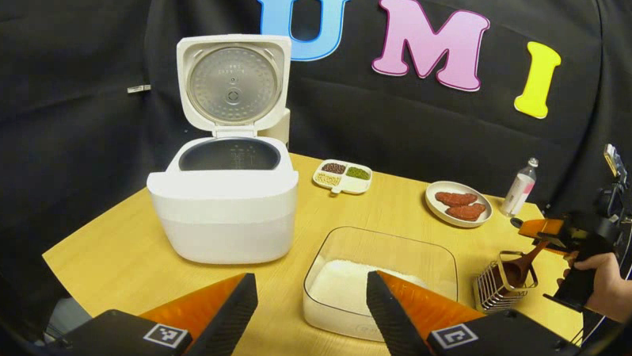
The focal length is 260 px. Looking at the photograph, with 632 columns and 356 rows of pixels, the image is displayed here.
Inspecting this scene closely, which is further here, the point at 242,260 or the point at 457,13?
the point at 457,13

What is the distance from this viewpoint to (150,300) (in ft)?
1.00

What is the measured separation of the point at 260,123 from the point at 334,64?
37.3cm

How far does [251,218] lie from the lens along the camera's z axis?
337mm

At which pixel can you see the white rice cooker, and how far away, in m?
(223,208), 0.317 m

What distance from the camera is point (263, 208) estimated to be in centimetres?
33.3

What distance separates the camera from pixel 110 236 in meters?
0.40

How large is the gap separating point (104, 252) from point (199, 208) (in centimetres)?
31.2

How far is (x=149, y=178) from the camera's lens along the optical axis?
317 mm

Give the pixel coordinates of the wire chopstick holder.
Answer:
(501,284)

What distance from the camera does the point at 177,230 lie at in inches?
12.99

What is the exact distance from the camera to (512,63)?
1.807 ft

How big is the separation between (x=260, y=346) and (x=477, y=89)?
3.004ft

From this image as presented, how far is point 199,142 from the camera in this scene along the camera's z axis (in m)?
0.52

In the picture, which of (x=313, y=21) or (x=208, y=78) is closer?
(x=208, y=78)

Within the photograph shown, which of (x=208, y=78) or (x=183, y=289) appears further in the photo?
(x=208, y=78)

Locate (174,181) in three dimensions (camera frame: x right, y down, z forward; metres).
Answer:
(-0.199, 0.009, 0.318)

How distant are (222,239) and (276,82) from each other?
0.38m

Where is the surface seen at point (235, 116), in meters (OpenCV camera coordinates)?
(-0.187, -0.159, 0.549)
